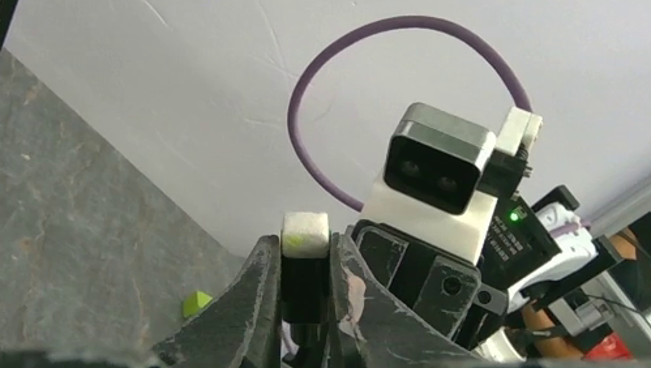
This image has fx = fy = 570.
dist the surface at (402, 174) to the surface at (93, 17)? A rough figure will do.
610 mm.
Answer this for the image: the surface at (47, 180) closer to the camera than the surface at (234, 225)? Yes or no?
Yes.
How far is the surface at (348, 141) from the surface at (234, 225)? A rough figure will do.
216 mm.
